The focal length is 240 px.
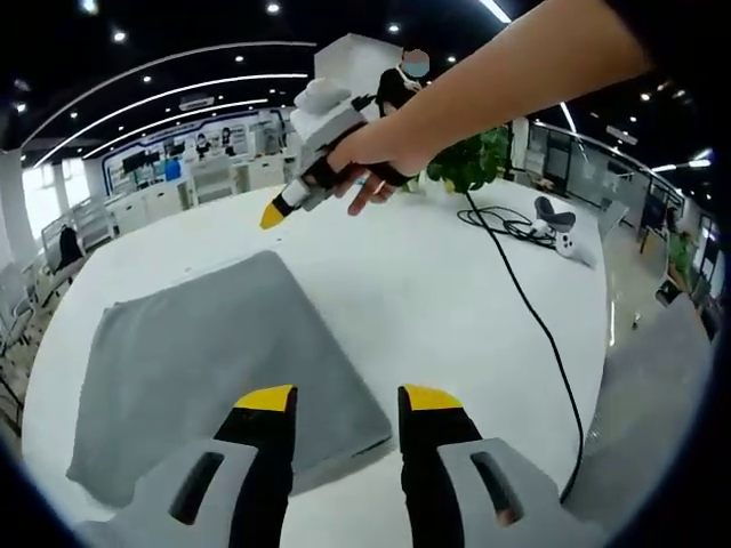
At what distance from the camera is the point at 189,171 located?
6.354 feet

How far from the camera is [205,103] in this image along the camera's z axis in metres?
3.868

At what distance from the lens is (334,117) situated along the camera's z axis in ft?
0.698

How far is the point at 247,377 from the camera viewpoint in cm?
21.2

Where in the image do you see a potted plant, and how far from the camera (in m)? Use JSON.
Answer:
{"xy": [474, 166], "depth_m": 0.565}

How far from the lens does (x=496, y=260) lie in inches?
16.42

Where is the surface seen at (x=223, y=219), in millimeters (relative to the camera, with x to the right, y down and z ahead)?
(-400, -177, 629)

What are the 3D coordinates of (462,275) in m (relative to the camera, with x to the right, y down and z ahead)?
(0.171, -0.006, 0.371)

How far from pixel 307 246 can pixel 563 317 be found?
0.473 m

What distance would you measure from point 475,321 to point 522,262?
9.74 inches

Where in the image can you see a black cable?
(531, 308)

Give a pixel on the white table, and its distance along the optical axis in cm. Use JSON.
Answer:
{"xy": [434, 285], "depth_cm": 34.8}

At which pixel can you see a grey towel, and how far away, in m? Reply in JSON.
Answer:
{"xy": [200, 360], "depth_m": 0.222}

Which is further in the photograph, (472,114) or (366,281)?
(366,281)

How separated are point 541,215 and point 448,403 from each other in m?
0.792

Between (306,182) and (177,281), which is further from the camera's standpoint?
(177,281)

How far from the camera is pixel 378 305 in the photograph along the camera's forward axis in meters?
0.311

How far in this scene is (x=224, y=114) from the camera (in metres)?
4.425

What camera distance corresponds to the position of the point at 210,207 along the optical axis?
2.536ft

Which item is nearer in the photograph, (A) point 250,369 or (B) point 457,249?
(A) point 250,369

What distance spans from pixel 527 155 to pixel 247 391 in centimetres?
718.8
